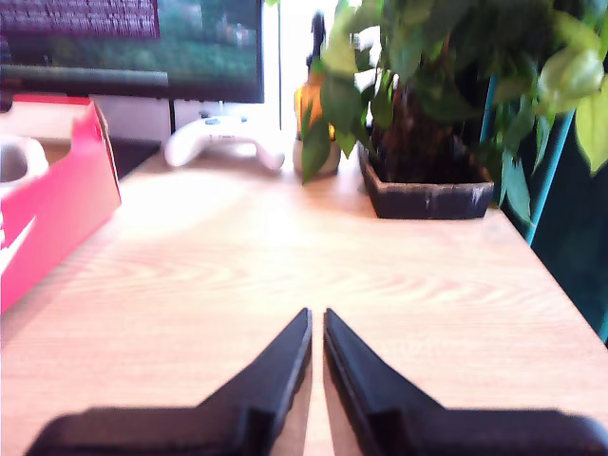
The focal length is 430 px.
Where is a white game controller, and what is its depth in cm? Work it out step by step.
Pixel: (188, 142)
Edge pixels: (168, 140), (283, 145)
Span in the image = √((283 - 168)² + (145 - 140)²) = 115 px
Real span ≈ 14.9 cm
Distance = focal length · real span / span in the image = 430 · 14.9 / 115 = 55.7 cm
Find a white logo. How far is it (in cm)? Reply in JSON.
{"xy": [7, 252], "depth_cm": 30.9}
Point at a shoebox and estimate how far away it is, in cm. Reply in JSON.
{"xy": [53, 206], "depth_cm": 35.4}
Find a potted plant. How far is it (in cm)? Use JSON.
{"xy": [541, 56], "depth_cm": 38.4}
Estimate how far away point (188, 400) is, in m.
0.260
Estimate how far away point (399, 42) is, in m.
0.361
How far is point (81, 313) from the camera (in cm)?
32.4
